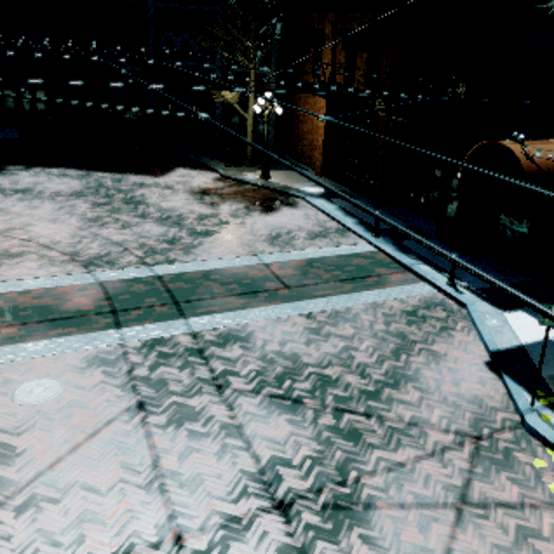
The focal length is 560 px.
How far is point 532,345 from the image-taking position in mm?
11357

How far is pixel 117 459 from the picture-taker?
8.61 meters

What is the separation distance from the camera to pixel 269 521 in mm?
7527

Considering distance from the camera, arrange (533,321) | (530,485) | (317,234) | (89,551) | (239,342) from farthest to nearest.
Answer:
1. (317,234)
2. (533,321)
3. (239,342)
4. (530,485)
5. (89,551)

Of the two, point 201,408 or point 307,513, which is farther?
point 201,408

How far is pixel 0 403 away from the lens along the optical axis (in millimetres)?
9813

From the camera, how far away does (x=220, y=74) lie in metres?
28.4

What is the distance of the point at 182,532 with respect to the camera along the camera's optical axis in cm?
742

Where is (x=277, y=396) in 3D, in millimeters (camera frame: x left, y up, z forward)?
(-93, -2023, 9972)

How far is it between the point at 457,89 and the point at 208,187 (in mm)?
10891

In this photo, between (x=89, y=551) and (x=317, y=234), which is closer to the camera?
(x=89, y=551)

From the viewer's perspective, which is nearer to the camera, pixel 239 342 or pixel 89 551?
pixel 89 551

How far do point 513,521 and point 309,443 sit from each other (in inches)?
122

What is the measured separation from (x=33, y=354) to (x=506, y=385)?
28.6 ft

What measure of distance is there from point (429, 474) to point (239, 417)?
3.13 metres

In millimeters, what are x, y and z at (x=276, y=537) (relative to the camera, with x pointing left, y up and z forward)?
(-57, -3185, 7306)

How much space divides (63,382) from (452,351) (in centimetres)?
731

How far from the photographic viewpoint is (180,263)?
604 inches

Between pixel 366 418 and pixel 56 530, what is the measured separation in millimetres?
4583

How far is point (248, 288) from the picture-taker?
46.0ft

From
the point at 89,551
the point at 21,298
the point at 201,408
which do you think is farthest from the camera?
the point at 21,298

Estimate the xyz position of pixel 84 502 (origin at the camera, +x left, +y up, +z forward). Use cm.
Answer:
(238, -284, 789)

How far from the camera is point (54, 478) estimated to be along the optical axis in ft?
27.2
